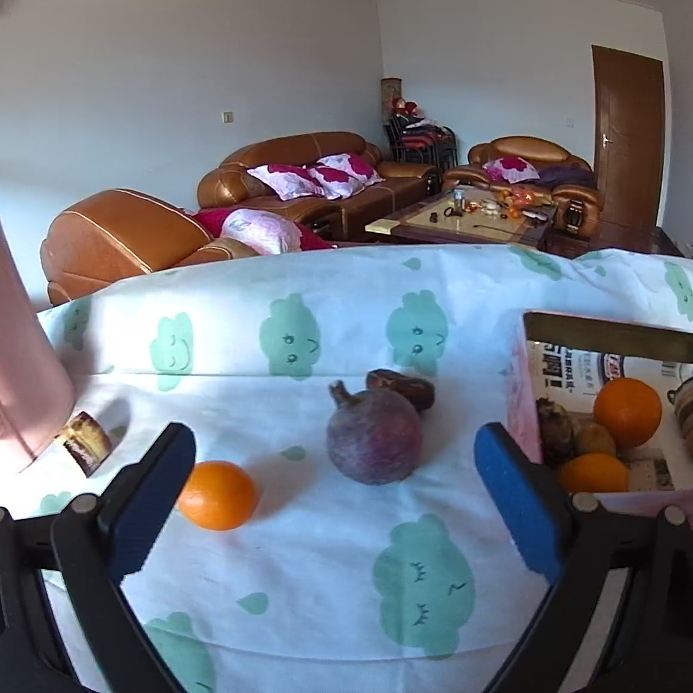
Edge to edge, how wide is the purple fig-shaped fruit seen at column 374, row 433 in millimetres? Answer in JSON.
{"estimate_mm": 45}
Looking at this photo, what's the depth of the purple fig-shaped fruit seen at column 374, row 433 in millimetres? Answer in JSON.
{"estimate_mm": 157}
